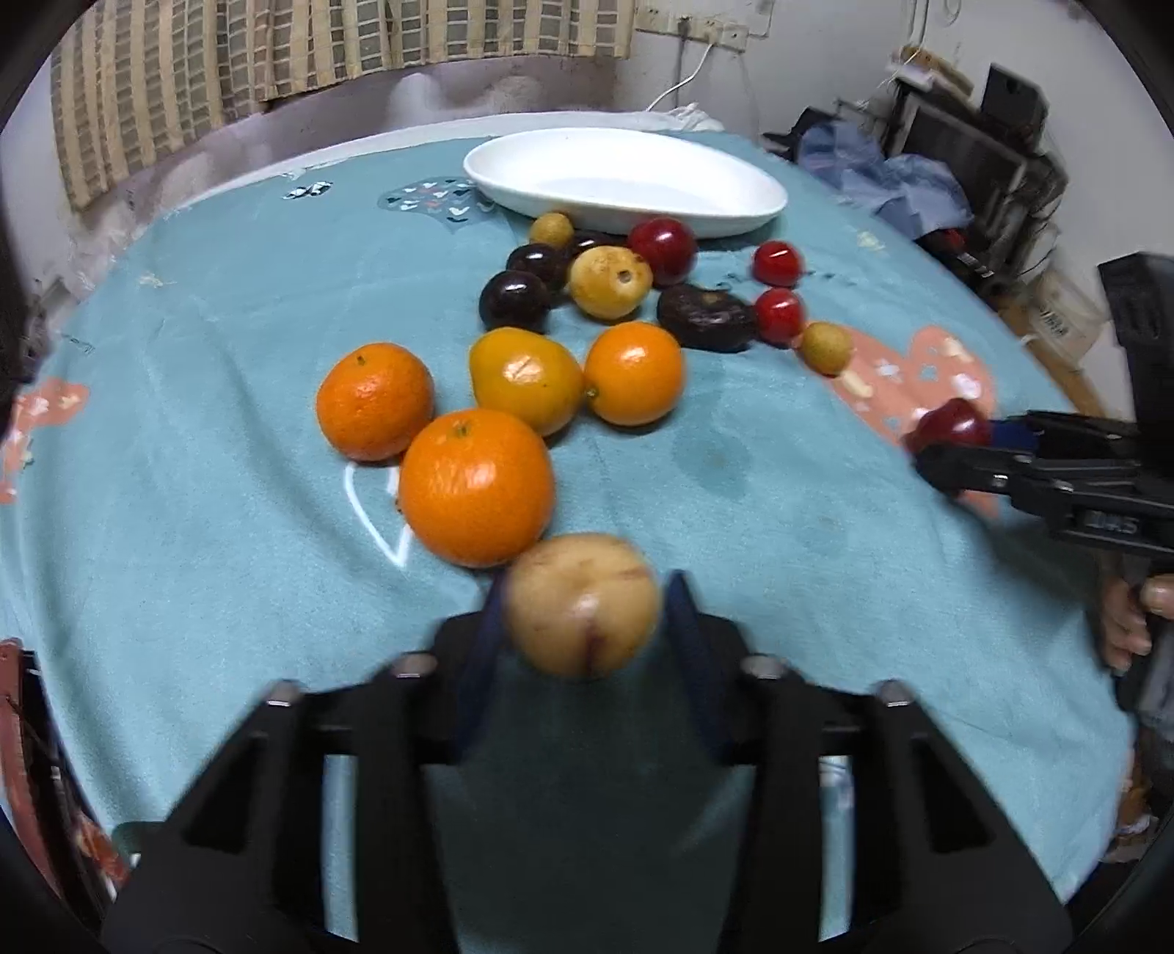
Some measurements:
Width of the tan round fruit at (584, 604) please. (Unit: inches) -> I'd put it at 1.4 in.
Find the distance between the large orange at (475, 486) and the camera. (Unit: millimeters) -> It's 110 mm away.
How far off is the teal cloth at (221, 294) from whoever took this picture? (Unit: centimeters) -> Approximately 21.5 cm.
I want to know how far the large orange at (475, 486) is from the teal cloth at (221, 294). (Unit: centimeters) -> About 27.4 cm apart.
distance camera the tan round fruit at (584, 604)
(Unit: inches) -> 3.7 in from the camera.
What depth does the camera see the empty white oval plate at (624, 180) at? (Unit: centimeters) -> 33.6 cm or so.
